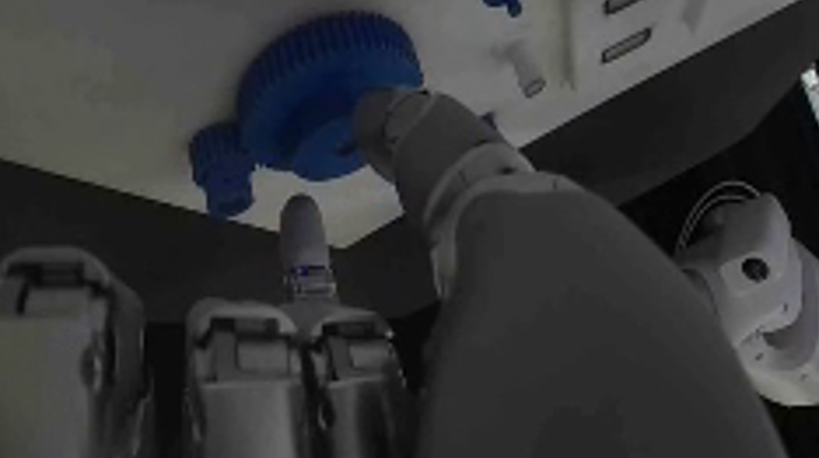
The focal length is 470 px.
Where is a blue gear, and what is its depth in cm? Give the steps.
Position in the image: (295, 103)
Endpoints: (268, 166), (376, 20)
Apparent size = sqrt((376 - 268)**2 + (166 - 20)**2) = 182 px
Actual size ~ 5.1 cm
Depth = focal length * actual size / apparent size = 470 * 5.1 / 182 = 13.2 cm
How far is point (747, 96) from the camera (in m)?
0.390
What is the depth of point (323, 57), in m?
0.120
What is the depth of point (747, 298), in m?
0.288
